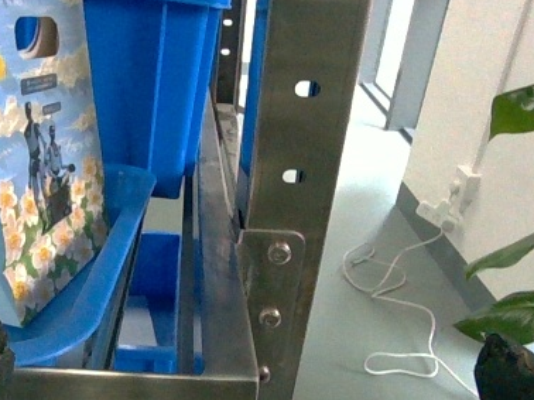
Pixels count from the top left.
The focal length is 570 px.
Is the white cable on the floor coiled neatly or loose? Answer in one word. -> Loose
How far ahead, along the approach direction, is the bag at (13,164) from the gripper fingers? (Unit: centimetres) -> 16 cm
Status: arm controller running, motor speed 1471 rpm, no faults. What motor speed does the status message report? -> 1471 rpm
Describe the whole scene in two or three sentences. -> A metal rack with bolted, slotted posts holds blue plastic bins, and a flower-patterned item with a cut-out handle sits in one at the left. To the right, a white cable runs across a grey floor near a white wall with a plug. Green leaves poke in from the right edge.
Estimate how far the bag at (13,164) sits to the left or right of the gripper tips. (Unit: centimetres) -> left by 10 cm
